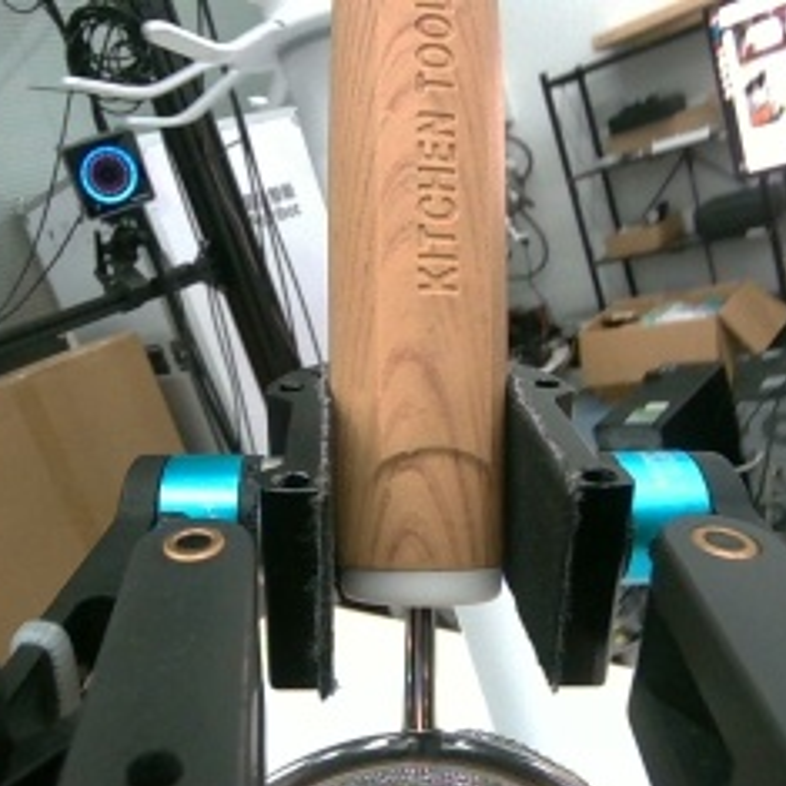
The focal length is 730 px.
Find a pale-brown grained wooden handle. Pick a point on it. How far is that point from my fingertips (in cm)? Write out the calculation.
Where the fingertips would meet: at (394, 443), depth ~ 11.2 cm
Pale-brown grained wooden handle: at (413, 138), depth ~ 9.6 cm
Ahead = object depth - fingertip depth = 9.6 - 11.2 = -1.6 cm
Right of the fingertips ~ 0.1 cm
Down from the fingertips ~ -4.1 cm
Straight-line distance = sqrt(ahead**2 + right**2 + down**2) = sqrt((-1.6)**2 + 0.1**2 + (-4.1)**2) = 4.4 cm
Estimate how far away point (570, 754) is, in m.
0.475
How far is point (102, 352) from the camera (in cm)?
223.2
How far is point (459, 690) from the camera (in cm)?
57.0
